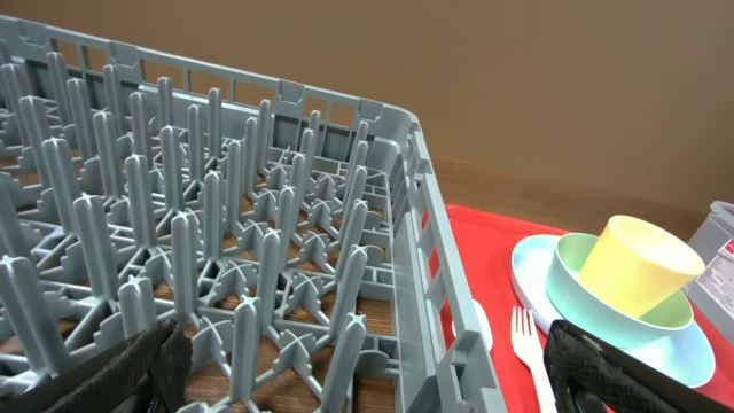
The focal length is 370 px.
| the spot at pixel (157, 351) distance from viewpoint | 82 mm |
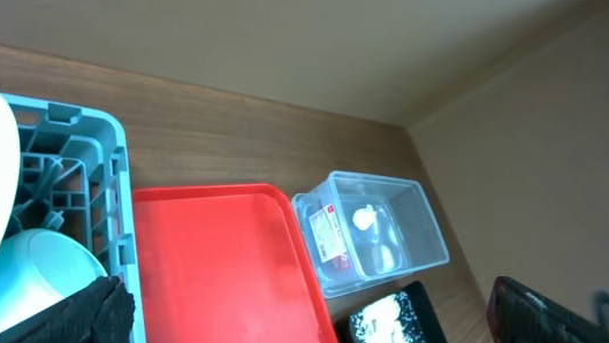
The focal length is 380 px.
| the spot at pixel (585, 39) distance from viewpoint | 845 mm |
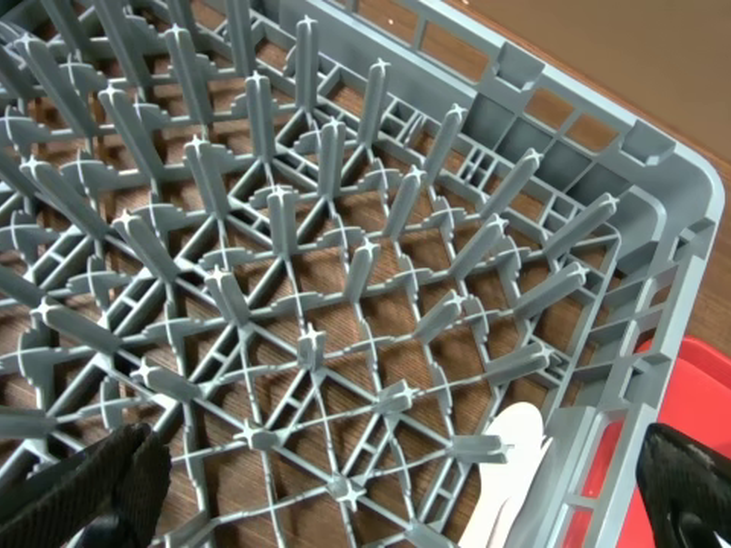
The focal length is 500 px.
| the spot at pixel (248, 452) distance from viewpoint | 299 mm |
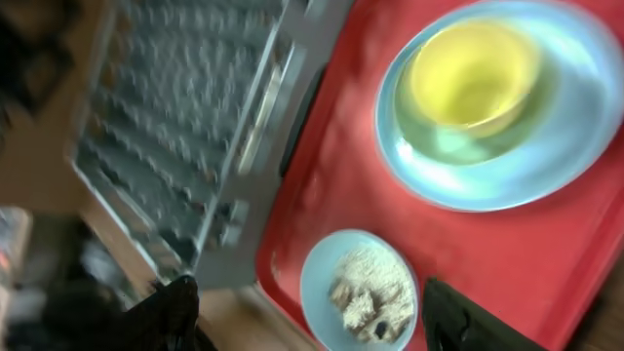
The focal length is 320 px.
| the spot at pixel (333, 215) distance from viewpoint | 367 mm |
